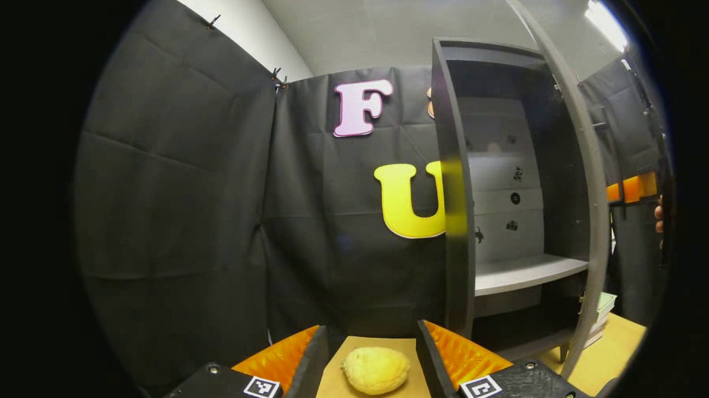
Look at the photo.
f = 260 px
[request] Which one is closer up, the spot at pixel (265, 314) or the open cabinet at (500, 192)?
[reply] The open cabinet at (500, 192).
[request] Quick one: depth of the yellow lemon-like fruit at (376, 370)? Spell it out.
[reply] Four hundred eighty-eight millimetres.
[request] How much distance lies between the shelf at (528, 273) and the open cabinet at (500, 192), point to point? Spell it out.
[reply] Three hundred forty-three millimetres.
